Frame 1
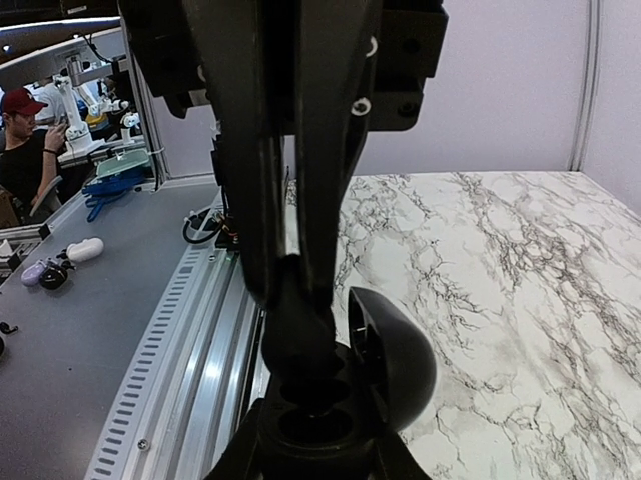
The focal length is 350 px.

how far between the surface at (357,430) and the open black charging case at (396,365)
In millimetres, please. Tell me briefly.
Somewhere around 15mm.

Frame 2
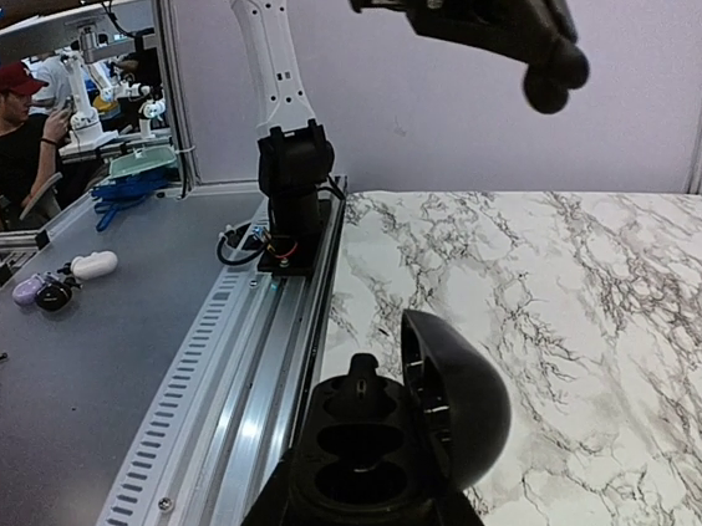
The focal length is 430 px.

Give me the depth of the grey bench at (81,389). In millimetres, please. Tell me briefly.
347mm, roughly.

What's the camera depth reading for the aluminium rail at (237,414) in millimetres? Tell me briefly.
It's roughly 327mm from the lens.

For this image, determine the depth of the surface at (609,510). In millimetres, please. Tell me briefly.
That's 223mm.

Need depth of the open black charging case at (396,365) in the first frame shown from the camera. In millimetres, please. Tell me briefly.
Close to 61mm.

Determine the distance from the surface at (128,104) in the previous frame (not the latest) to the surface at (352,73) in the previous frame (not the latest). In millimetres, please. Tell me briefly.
Around 1243mm.

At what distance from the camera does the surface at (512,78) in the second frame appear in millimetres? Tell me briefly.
I'd estimate 639mm.

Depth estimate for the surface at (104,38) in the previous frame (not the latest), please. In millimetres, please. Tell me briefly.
I'd say 645mm.

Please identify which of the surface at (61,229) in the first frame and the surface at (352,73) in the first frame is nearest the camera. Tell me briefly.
The surface at (352,73) in the first frame, it seems.

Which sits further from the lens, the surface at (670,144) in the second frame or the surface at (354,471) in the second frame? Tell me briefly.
That's the surface at (670,144) in the second frame.

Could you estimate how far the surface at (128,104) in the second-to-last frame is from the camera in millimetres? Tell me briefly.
Roughly 1029mm.

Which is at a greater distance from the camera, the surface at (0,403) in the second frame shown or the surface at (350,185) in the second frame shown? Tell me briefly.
Probably the surface at (350,185) in the second frame shown.

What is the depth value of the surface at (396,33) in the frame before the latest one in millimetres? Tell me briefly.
94mm.

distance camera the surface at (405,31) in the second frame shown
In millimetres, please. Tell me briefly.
Somewhere near 612mm.

